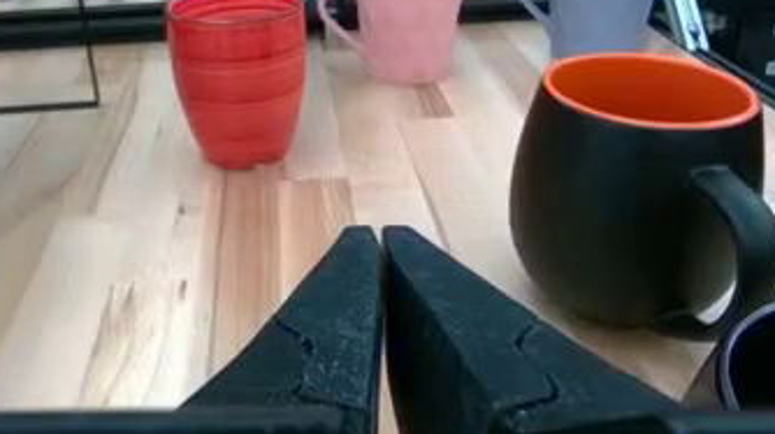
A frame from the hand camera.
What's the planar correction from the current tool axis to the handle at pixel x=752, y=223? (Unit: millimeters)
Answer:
right by 144 mm and down by 64 mm
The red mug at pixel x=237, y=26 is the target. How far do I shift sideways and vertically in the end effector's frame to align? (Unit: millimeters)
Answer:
left by 52 mm and down by 36 mm
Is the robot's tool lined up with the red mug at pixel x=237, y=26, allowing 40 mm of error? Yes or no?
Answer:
no
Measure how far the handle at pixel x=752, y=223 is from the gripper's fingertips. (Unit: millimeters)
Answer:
209 mm
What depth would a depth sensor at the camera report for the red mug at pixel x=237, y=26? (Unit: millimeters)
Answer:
432 mm
